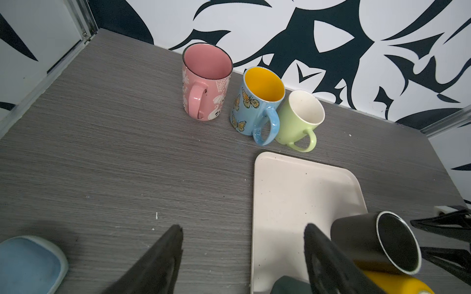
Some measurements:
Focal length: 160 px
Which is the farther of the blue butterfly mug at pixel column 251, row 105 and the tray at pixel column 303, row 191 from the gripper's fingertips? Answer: The tray
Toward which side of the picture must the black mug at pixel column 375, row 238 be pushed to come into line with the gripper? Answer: Left
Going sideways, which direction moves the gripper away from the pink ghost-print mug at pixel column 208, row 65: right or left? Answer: Right
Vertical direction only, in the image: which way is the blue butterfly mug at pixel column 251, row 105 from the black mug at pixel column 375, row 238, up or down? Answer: Up
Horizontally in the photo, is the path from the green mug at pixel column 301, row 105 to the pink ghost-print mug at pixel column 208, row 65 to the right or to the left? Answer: Left
